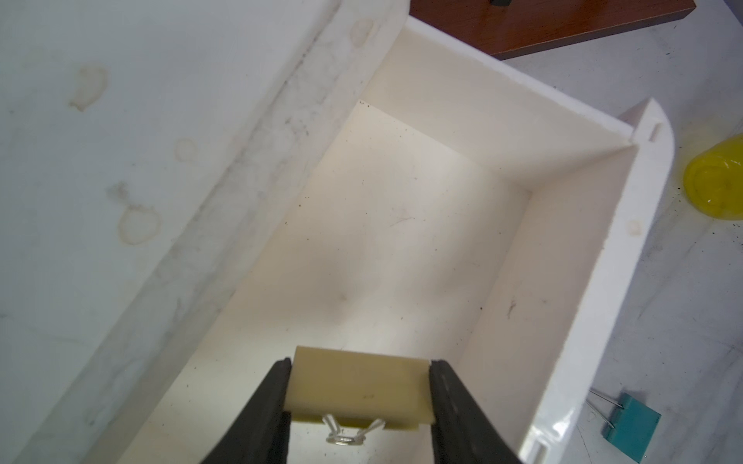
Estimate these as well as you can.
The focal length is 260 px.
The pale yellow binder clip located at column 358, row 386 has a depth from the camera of 83mm.
